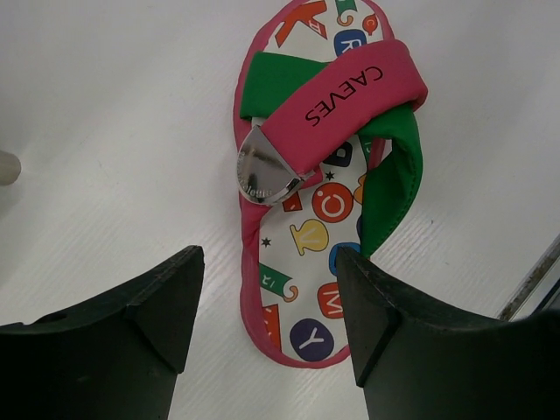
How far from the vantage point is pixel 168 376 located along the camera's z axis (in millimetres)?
106

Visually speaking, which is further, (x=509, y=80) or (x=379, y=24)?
(x=509, y=80)

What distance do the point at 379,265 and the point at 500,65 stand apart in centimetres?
18.1

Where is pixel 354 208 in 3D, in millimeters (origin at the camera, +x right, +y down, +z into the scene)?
(45, -4, 214)

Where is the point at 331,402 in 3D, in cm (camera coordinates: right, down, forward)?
(3.4, 13.2, 23.9)

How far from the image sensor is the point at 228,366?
0.789 ft

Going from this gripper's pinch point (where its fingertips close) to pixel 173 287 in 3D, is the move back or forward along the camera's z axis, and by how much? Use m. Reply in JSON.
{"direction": "back", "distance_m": 0.039}

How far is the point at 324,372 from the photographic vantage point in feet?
0.789

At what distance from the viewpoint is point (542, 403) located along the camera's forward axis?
0.125 feet

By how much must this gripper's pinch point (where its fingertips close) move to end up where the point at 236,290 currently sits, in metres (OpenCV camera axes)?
(-0.027, 0.038, 0.096)

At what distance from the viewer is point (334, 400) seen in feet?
0.784

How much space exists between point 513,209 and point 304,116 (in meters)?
0.180

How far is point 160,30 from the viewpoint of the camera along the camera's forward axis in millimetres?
262

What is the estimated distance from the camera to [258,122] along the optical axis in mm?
218

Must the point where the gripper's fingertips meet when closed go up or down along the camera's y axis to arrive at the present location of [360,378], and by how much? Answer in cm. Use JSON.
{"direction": "down", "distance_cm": 3.6}

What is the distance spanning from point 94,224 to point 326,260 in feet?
0.560

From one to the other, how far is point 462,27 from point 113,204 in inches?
11.73

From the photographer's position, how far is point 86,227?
248 mm

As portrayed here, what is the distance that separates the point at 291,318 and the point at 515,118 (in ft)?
0.736

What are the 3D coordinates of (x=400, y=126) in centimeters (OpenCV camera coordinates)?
(6.0, -4.5, 17.5)

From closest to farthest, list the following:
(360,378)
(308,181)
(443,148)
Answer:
(360,378) < (308,181) < (443,148)

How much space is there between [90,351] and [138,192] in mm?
204

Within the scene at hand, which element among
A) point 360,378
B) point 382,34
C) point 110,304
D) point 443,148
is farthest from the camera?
point 443,148

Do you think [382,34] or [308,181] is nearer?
[308,181]

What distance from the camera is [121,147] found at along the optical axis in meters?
0.254

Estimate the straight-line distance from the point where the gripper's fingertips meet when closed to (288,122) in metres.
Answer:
0.075

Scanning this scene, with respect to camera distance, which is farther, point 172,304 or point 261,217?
point 261,217
